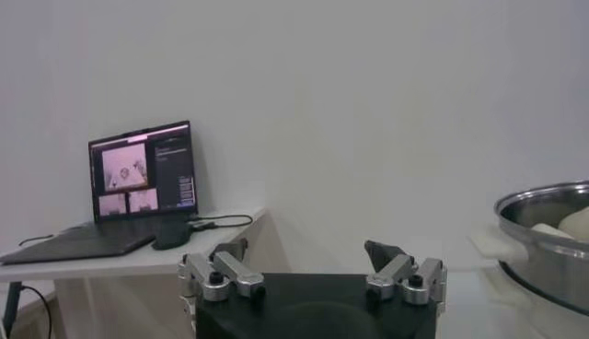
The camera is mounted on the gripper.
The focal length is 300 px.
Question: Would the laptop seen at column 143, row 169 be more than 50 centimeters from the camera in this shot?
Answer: Yes

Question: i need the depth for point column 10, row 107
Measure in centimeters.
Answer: 102.6 centimeters

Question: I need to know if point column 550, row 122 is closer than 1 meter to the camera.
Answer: Yes

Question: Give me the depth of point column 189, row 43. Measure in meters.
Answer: 0.828 meters

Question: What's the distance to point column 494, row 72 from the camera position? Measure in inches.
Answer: 25.0 inches

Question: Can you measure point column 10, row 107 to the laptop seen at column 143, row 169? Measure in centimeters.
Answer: 60.8 centimeters

